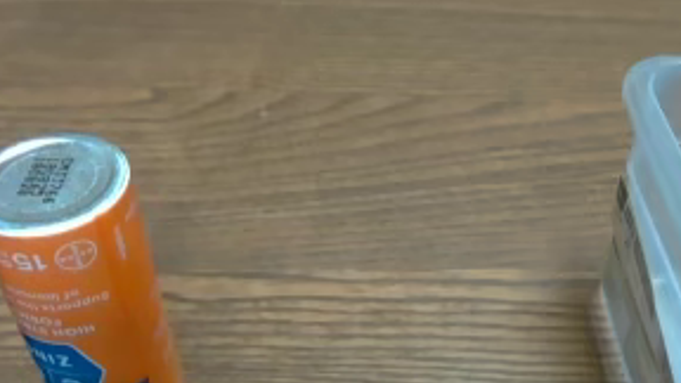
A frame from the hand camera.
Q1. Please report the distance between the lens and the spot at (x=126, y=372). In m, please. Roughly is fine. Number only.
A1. 0.17

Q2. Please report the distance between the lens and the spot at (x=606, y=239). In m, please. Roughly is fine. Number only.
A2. 0.32

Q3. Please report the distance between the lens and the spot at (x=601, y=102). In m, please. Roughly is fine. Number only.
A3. 0.39

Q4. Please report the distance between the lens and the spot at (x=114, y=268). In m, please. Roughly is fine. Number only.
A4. 0.15

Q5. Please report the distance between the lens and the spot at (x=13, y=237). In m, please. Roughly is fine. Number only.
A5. 0.14

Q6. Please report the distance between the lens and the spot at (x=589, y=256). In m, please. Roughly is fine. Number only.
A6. 0.31

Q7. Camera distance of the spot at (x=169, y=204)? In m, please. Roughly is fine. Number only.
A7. 0.34

